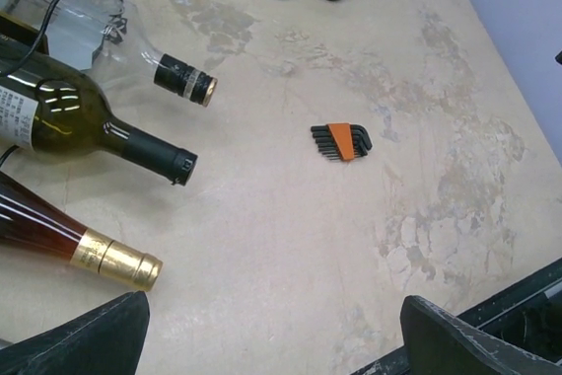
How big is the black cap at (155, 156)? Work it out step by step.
Physical span ~ 5.6 cm
Edge pixels: (126, 144), (191, 172)
Span in the image = sqrt((191 - 126)**2 + (172 - 144)**2) = 71 px
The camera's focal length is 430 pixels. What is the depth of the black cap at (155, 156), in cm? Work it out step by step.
Distance from the camera = focal length * physical span / span in the image = 430 * 5.6 / 71 = 33.9 cm
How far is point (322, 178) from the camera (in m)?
0.497
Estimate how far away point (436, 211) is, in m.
0.559
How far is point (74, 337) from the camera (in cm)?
9.9
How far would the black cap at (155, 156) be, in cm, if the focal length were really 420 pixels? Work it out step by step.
Distance from the camera = focal length * physical span / span in the image = 420 * 5.6 / 71 = 33.1 cm
